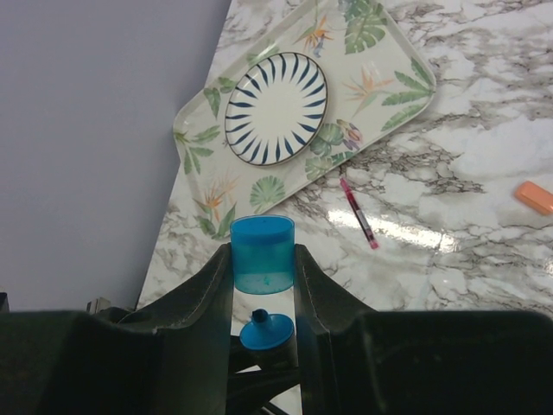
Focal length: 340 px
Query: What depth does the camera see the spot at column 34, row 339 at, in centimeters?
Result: About 3.2 centimeters from the camera.
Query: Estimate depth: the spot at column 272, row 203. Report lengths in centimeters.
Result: Its depth is about 56.6 centimeters.
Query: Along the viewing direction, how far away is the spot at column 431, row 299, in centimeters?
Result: Somewhere near 42.5 centimeters.
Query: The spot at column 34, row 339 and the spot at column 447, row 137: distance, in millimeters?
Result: Close to 497 millimeters.
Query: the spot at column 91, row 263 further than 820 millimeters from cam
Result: nope
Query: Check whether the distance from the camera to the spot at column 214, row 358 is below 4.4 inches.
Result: yep
